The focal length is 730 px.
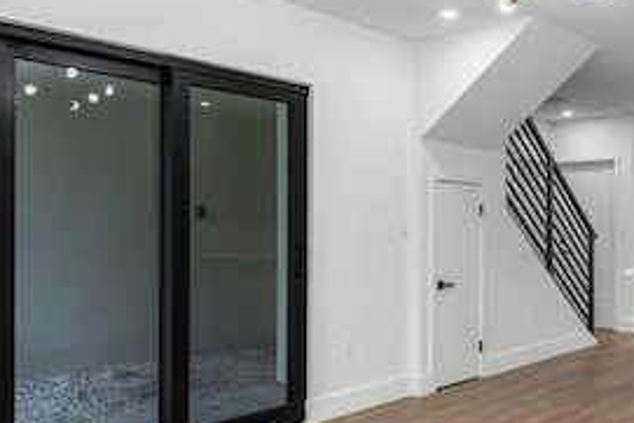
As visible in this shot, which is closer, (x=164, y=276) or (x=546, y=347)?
(x=164, y=276)

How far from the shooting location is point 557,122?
9.31m

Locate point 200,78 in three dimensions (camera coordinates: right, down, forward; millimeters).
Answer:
(-674, -796, 4486)

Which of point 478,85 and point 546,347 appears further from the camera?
point 546,347

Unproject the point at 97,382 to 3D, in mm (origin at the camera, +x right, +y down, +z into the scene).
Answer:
(-1174, 933, 4188)

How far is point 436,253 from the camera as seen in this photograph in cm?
582

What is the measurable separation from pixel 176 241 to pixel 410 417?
6.70ft

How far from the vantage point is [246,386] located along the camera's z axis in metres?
4.88

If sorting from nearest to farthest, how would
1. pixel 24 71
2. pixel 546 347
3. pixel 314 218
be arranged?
pixel 24 71 < pixel 314 218 < pixel 546 347

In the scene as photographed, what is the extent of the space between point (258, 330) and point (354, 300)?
78 cm

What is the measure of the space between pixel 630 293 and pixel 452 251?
391 cm

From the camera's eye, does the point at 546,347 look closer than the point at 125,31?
No

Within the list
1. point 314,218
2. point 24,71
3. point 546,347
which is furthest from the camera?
point 546,347

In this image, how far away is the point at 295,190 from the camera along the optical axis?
5.00 metres

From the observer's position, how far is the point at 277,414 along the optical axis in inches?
190

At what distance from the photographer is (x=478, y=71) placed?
5.32 m

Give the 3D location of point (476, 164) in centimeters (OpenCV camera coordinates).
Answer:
(140, -41, 625)

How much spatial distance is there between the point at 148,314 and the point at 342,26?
2.41 meters

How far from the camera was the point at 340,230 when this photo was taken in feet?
17.1

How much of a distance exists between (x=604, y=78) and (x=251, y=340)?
4284 mm

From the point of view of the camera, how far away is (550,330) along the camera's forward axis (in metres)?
7.19

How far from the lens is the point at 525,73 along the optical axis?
553 centimetres

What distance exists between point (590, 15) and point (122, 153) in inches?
125
